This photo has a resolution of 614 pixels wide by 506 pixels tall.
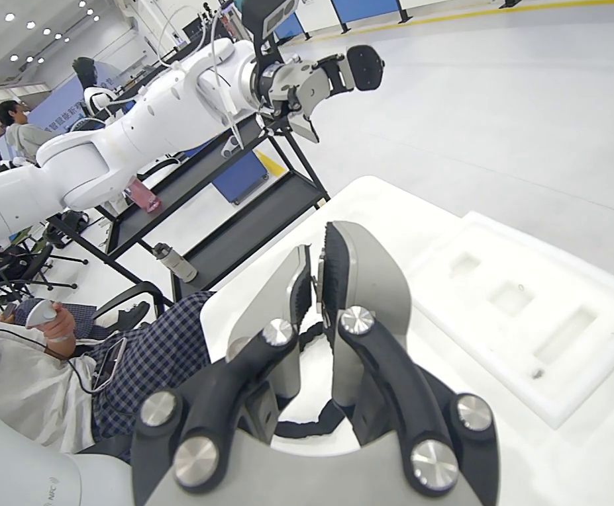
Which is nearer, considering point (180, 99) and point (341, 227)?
point (341, 227)

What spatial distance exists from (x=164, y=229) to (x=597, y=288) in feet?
10.57

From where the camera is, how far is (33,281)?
3153 mm

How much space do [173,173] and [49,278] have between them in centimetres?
348.5

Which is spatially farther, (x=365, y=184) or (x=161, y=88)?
(x=365, y=184)

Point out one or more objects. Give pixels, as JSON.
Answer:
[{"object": "key", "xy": [314, 287]}]

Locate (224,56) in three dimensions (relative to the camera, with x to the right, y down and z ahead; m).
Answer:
(-0.124, -0.290, 0.453)

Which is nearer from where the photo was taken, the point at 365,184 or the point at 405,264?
the point at 405,264

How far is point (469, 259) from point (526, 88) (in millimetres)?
1855

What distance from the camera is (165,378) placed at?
819 millimetres

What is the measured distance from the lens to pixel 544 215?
115.4cm

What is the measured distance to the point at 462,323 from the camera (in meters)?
0.46

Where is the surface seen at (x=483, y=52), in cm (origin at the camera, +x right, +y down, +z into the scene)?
(136.4, -156.7, 223.7)

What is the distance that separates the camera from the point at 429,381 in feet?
0.26

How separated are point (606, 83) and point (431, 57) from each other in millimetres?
1583

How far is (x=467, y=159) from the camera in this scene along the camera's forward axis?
5.168ft

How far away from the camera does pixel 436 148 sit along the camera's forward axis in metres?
1.77

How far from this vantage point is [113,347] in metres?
0.95
